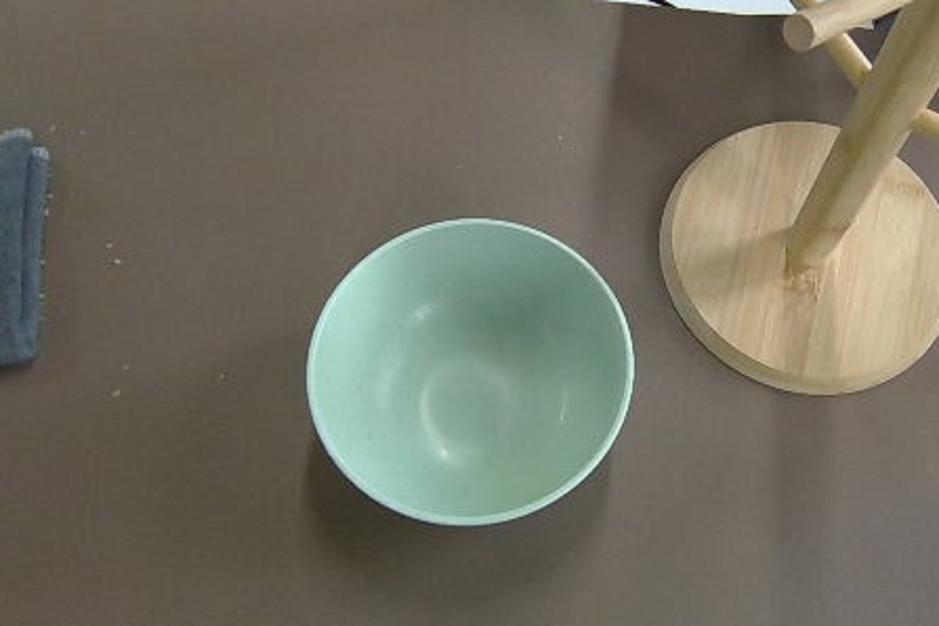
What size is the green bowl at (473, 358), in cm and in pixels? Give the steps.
True span ≈ 13.3 cm
Edges: (307, 371), (633, 371)
Span in the image = 633 - 307 = 326 px
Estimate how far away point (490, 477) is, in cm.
42.1
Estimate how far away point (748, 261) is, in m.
0.482
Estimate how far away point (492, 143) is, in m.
0.513
